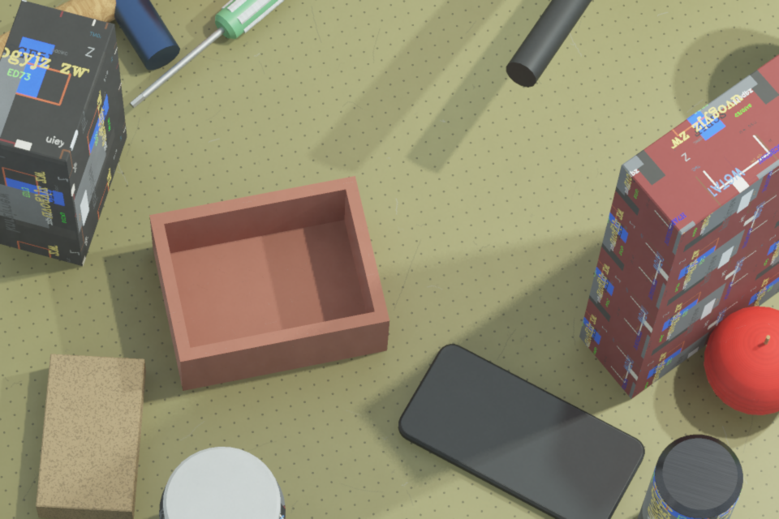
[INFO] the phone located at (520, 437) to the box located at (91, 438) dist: 1 foot
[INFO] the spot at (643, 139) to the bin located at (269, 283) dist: 1 foot
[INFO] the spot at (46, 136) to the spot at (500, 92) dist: 1 foot
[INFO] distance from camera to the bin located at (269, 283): 7 feet
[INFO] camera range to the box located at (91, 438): 6 feet
